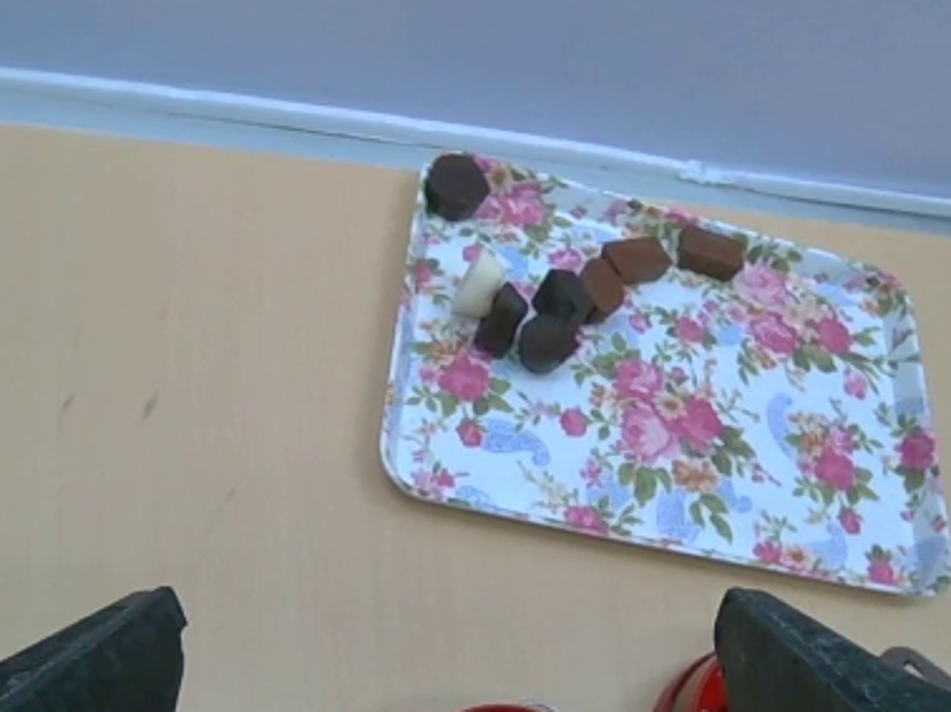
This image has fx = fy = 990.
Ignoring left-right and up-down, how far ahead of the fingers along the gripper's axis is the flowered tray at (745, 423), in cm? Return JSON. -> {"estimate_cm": 27.1}
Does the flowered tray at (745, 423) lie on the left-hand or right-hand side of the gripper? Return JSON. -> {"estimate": "right"}
